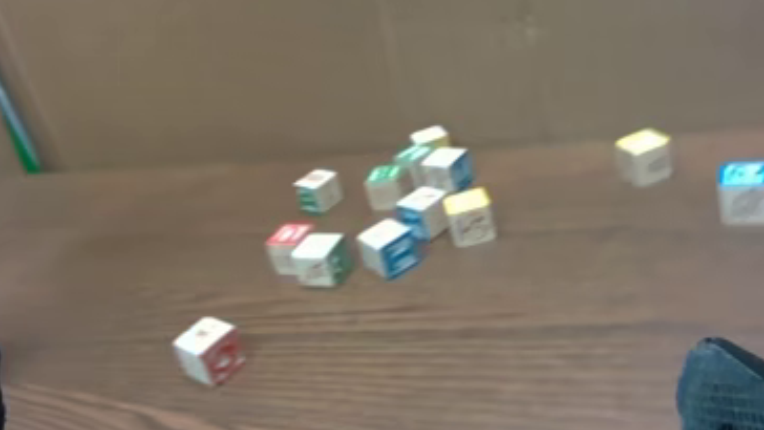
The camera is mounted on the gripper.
1. gripper aperture needed for the red-faced cube at (210, 357), in metres?
0.043 metres.
2. what is distance of the whitish cube at (641, 147) to the camera
[metres]
0.523 metres.
3. Give the 3D distance separating the whitish cube at (641, 147) and the red-faced cube at (210, 357). [metres]
0.350 metres.
4. What distance separates the red-faced cube at (210, 357) from the camera, in metres?
0.436 metres.
